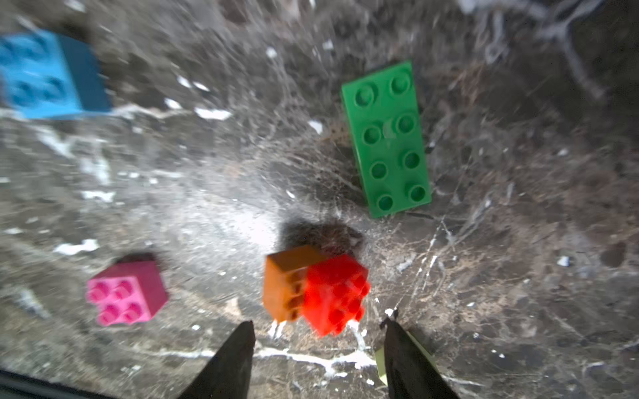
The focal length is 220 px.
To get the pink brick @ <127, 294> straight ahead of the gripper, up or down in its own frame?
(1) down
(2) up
(1)
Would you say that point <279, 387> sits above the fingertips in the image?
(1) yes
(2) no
(2)
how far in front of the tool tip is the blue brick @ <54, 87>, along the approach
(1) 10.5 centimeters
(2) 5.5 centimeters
(2)
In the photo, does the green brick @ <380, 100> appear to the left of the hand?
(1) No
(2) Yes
(1)
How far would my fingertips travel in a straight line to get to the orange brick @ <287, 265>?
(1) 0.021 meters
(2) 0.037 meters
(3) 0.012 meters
(2)
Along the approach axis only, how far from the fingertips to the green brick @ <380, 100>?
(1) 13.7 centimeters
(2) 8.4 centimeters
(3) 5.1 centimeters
(3)
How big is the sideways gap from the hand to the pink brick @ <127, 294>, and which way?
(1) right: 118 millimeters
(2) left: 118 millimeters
(2)
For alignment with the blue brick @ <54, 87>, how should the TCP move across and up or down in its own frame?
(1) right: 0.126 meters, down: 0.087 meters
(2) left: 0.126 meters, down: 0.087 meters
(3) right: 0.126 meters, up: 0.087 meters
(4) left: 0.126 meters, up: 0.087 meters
(4)
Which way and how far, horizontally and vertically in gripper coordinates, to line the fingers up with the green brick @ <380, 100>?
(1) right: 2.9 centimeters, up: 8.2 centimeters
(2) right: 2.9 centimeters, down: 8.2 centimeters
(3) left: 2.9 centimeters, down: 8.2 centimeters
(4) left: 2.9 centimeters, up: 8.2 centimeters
(1)
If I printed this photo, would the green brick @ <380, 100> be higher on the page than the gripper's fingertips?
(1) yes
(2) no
(1)
